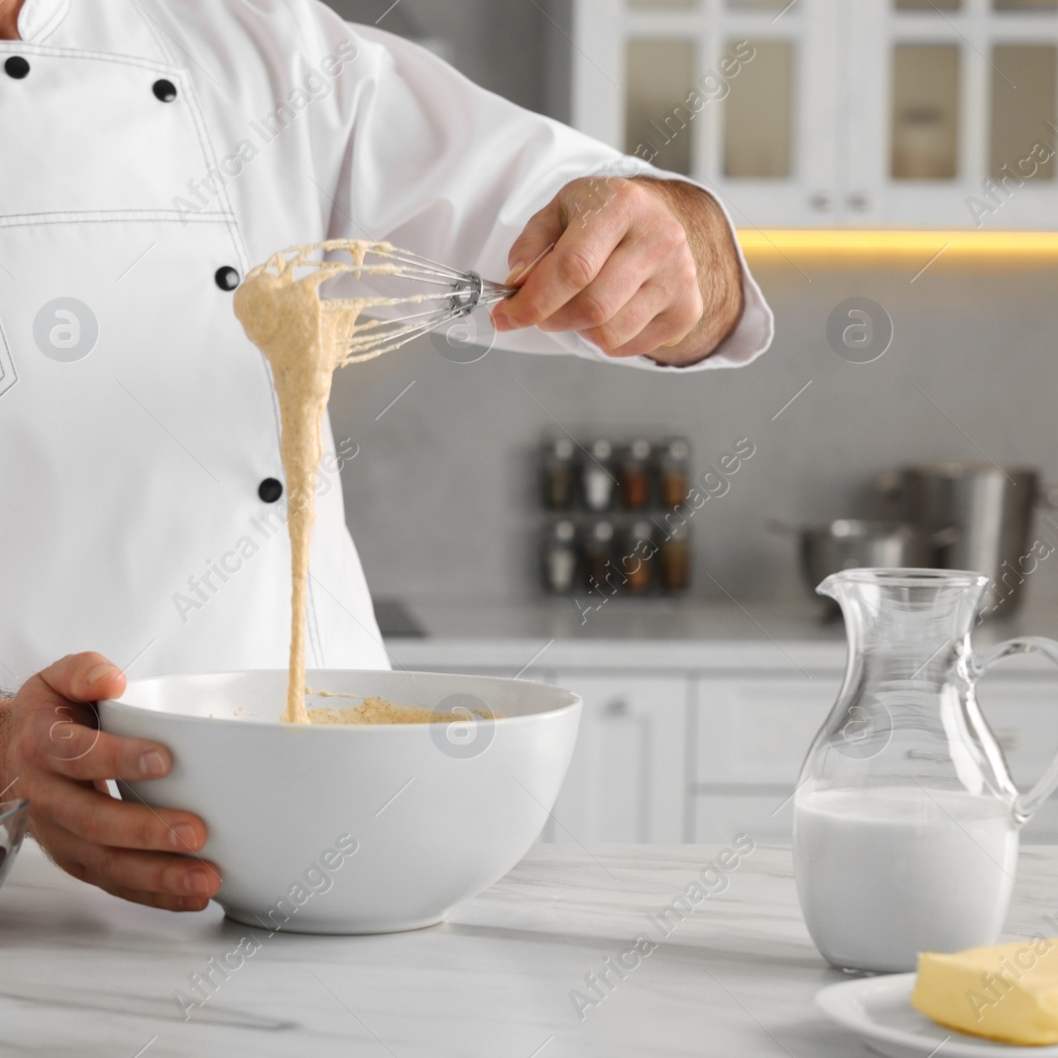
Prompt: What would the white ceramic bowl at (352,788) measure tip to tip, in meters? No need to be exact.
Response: The maximum extent of the white ceramic bowl at (352,788) is roughly 0.22 m.

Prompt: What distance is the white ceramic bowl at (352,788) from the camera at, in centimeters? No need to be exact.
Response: The depth of the white ceramic bowl at (352,788) is 115 cm.

